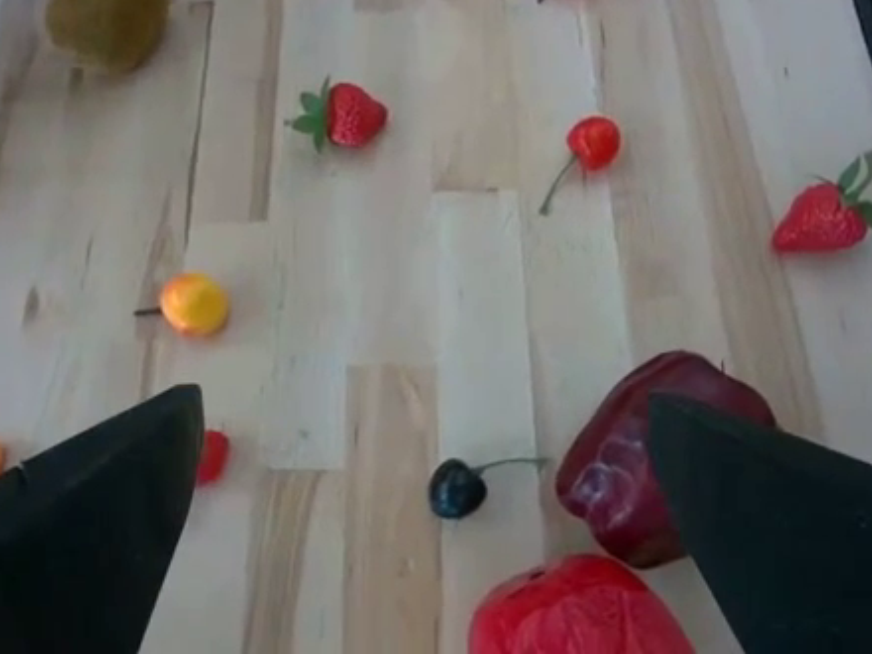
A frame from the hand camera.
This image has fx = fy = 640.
Prompt: Should a planner that only sees the left half of the picture be able to grasp the red apple?
[A] yes
[B] no
Response: [B] no

Prompt: Suppose a grasp at the current spot misses the red apple. Seen from the camera, which side of the red apple did the empty grasp land on, right or left?
[A] left
[B] right
Response: [A] left

